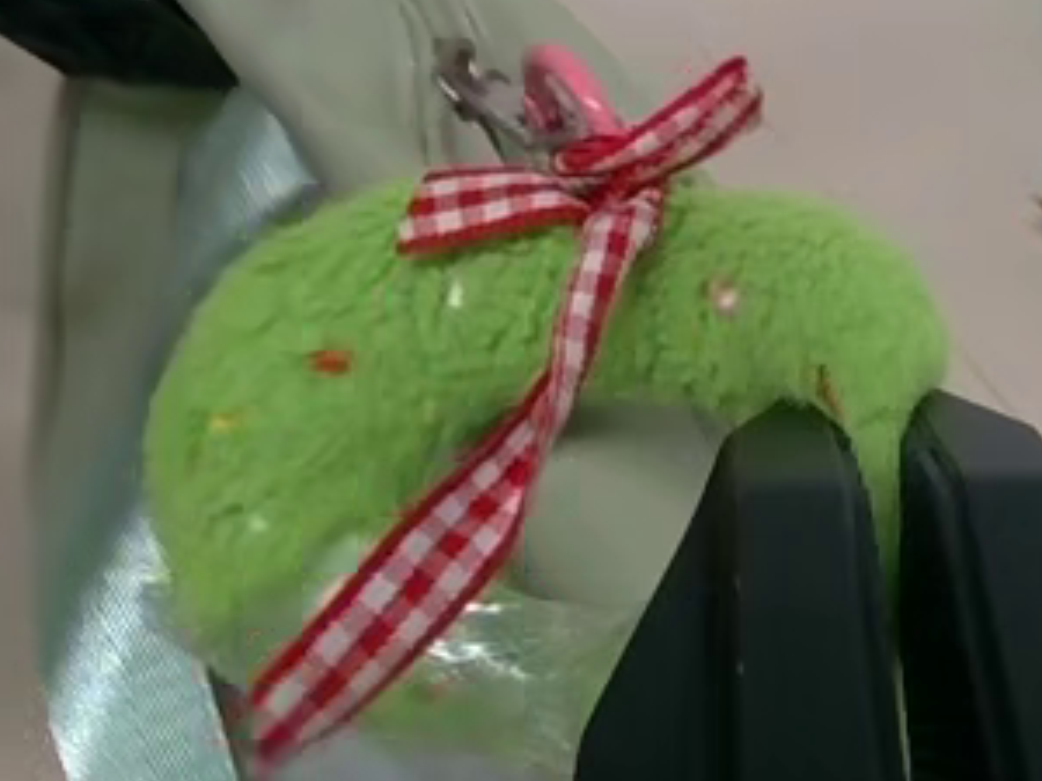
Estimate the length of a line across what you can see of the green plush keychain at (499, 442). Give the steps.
Real size ≈ 6.6 cm
Endpoints: (182, 633), (861, 226)
Apparent size = √((861 − 182)² + (633 − 226)²) = 792 px
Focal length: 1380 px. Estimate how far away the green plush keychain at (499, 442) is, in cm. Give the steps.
Distance from the camera = focal length × real size / apparent size = 1380 × 6.6 / 792 = 11.5 cm
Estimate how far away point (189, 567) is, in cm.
11.4
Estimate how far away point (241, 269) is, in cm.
12.2
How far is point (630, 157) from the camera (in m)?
0.12
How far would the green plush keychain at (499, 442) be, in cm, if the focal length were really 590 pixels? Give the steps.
Distance from the camera = focal length × real size / apparent size = 590 × 6.6 / 792 = 4.9 cm
